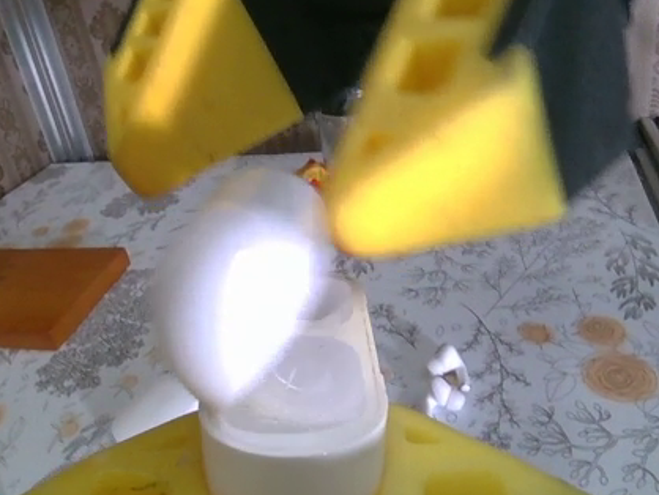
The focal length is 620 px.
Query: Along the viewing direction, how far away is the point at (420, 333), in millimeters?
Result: 414
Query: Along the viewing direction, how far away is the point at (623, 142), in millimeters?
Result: 121
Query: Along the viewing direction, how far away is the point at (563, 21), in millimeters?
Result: 92
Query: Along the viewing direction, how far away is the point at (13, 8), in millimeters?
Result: 745
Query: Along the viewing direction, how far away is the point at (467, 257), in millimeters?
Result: 484
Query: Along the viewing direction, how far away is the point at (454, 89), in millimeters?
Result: 91
